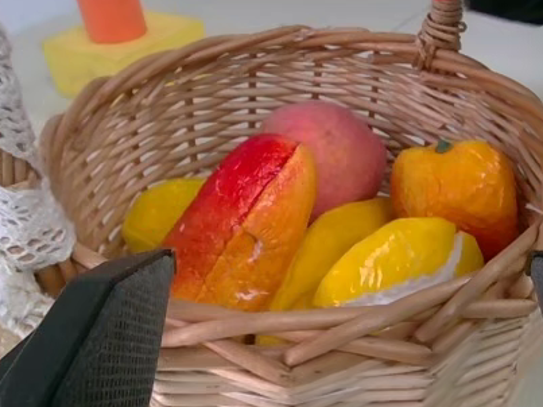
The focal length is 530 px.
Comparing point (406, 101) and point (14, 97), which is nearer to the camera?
point (14, 97)

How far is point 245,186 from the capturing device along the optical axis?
0.664 ft

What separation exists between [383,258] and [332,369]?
0.203ft

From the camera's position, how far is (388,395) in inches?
5.59

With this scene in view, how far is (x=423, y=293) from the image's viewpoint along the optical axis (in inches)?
5.05

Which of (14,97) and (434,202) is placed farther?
(434,202)

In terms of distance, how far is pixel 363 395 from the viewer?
14.2 cm

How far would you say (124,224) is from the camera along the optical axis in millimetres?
260

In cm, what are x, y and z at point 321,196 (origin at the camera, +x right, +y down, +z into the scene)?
(2.4, -0.3, 25.4)

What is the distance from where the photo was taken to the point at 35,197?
0.450ft

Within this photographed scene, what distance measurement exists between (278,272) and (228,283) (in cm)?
2.0

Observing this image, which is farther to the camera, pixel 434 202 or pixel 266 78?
pixel 266 78

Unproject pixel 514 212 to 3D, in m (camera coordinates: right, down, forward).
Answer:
(0.097, 0.004, 0.207)

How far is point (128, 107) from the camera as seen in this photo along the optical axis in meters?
0.26

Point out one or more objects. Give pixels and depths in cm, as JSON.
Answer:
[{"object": "elongated fruit", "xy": [252, 221], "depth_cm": 19.7}, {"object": "pale pink peach", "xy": [330, 147], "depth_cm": 25.7}]

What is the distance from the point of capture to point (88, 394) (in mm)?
67

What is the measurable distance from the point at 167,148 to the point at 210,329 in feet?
0.54

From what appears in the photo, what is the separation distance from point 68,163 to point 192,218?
0.198 feet
